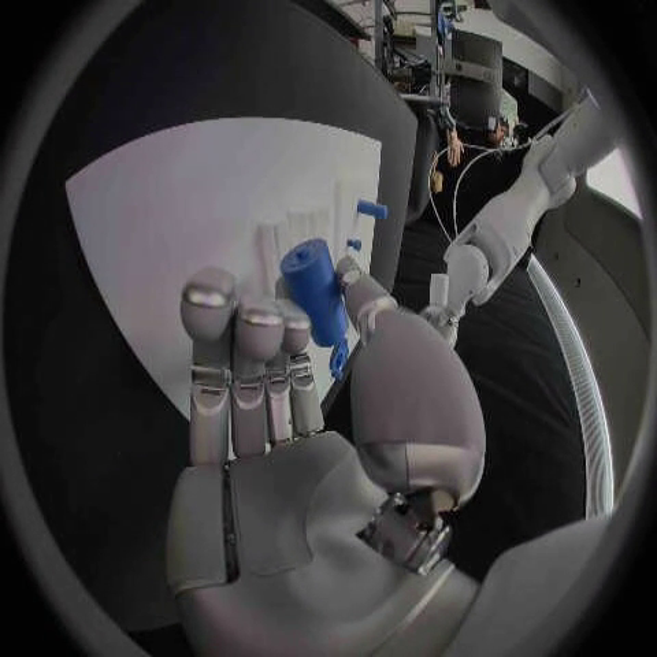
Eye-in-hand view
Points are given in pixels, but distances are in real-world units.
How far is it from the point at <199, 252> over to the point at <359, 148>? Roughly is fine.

Approx. 0.23 m.

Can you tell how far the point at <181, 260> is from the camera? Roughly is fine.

Approx. 0.10 m.

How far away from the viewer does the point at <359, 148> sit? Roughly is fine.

Approx. 0.21 m.

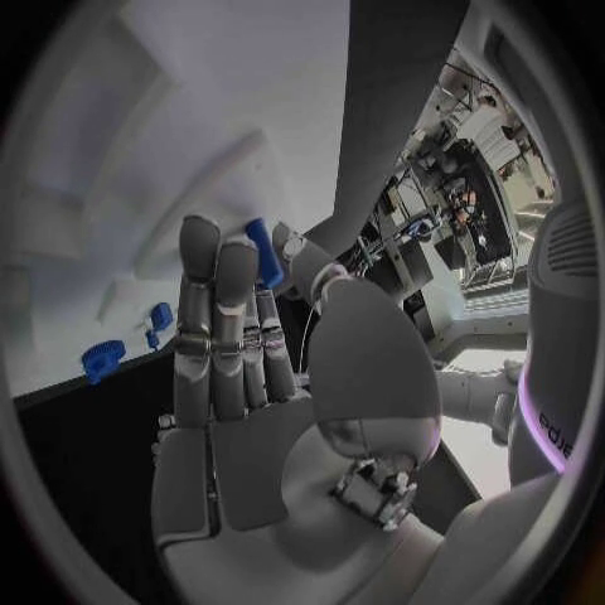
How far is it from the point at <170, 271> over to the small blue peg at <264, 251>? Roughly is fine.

Approx. 0.08 m.

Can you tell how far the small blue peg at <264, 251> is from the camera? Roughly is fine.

Approx. 0.12 m.

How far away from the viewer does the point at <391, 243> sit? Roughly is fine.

Approx. 1.13 m.

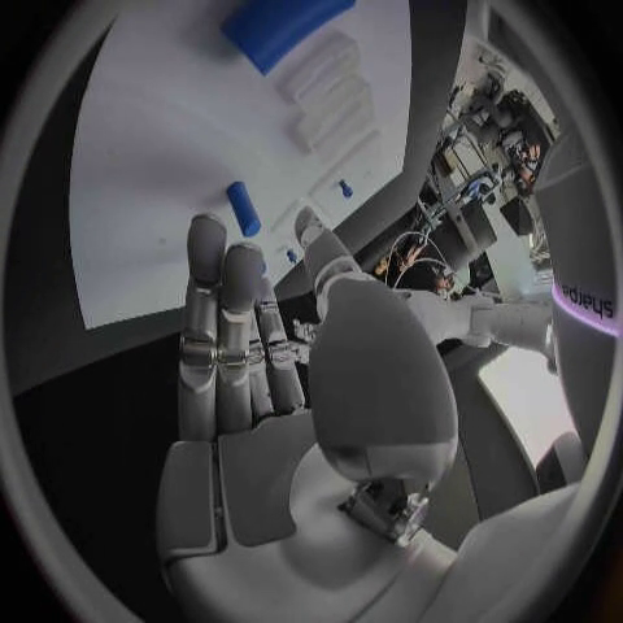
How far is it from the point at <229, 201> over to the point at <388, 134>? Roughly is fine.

Approx. 0.21 m.

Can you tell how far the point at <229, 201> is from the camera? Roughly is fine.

Approx. 0.14 m.

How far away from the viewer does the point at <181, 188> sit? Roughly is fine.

Approx. 0.10 m.

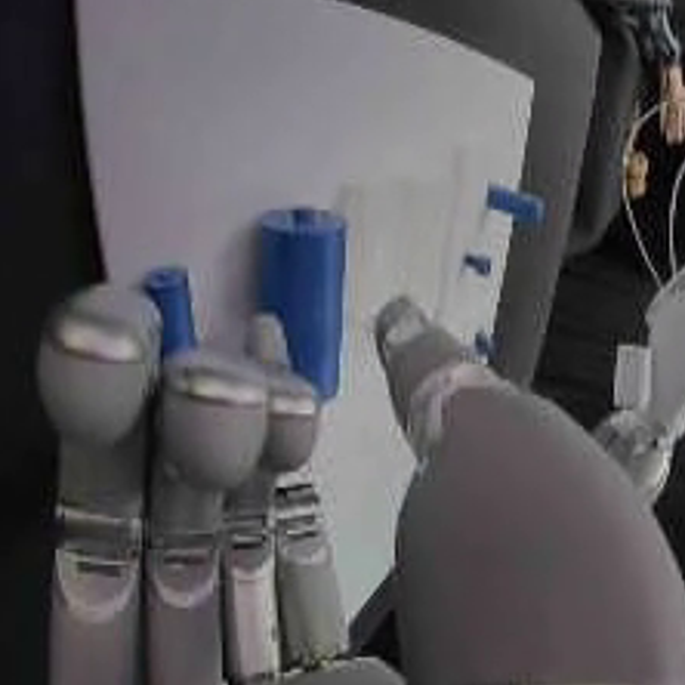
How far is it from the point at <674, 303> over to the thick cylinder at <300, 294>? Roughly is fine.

Approx. 0.36 m.

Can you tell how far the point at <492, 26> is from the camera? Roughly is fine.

Approx. 0.26 m.

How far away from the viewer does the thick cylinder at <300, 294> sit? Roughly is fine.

Approx. 0.16 m.

